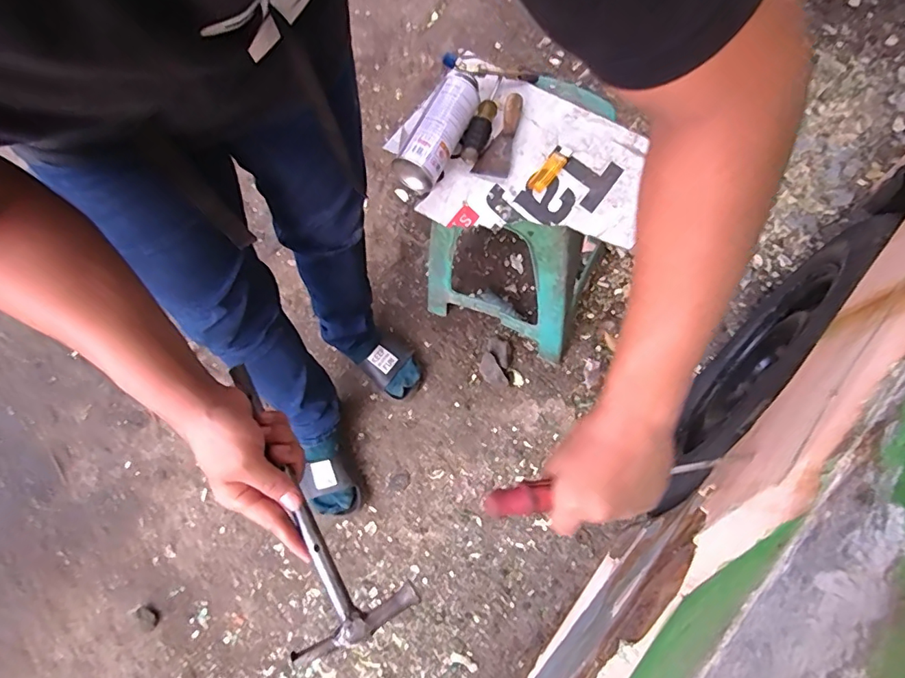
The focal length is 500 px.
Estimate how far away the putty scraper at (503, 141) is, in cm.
73.1
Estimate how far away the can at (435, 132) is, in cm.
71.6
